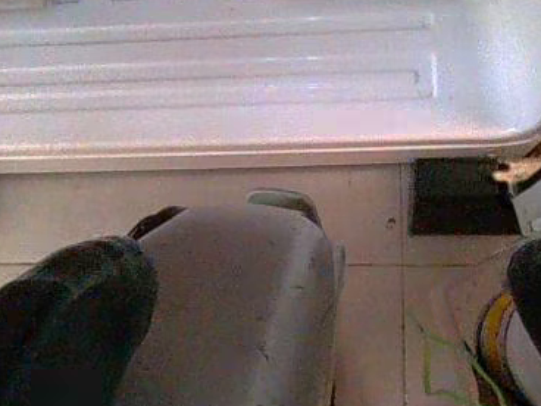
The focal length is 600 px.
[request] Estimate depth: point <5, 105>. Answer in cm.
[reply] 46.1 centimeters.
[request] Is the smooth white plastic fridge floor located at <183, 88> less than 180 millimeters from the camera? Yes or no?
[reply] No.
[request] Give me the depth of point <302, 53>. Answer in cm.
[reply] 40.9 centimeters.
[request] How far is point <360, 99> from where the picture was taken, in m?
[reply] 0.398 meters.
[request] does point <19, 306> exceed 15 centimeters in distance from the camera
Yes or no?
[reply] No.
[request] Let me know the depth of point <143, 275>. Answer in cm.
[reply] 9.7 centimeters.
